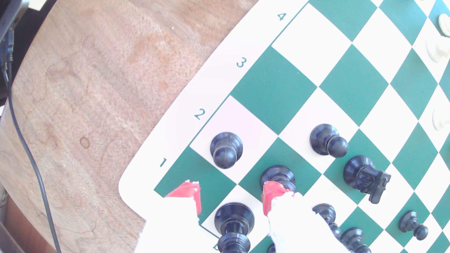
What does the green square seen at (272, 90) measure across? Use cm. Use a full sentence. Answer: To grasp the green square seen at (272, 90), the gripper must open about 3.7cm.
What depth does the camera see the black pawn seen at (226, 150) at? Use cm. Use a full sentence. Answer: Measured from the camera, the black pawn seen at (226, 150) is 14.2cm away.
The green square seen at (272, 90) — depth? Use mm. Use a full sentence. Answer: The camera is separated from the green square seen at (272, 90) by 164mm.
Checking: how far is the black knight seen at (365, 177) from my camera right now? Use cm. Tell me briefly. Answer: The black knight seen at (365, 177) sits 15.1cm from the camera.
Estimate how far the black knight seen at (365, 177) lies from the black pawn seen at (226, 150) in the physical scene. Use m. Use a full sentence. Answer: As the crow flies, the black pawn seen at (226, 150) to the black knight seen at (365, 177) is 0.082m.
